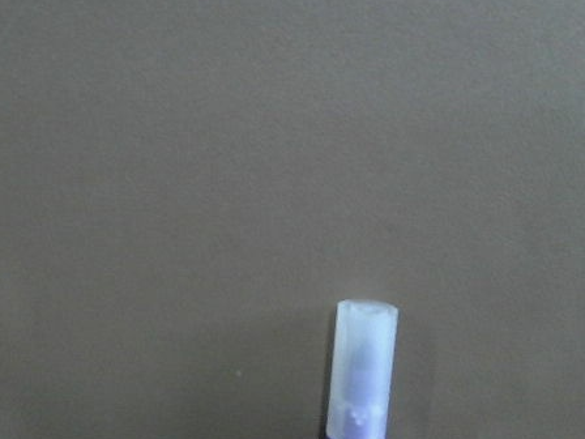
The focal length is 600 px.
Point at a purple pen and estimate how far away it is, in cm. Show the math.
Location: (367, 323)
Edge pixels: (327, 407), (387, 413)
Size in pixels = √((387 − 327)² + (413 − 407)²) = 60 px
True size ≈ 1.5 cm
Distance from the camera = focal length × true size / size in pixels = 600 × 1.5 / 60 = 15.0 cm
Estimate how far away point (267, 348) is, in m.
0.16
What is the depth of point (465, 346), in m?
0.17
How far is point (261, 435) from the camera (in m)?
0.17
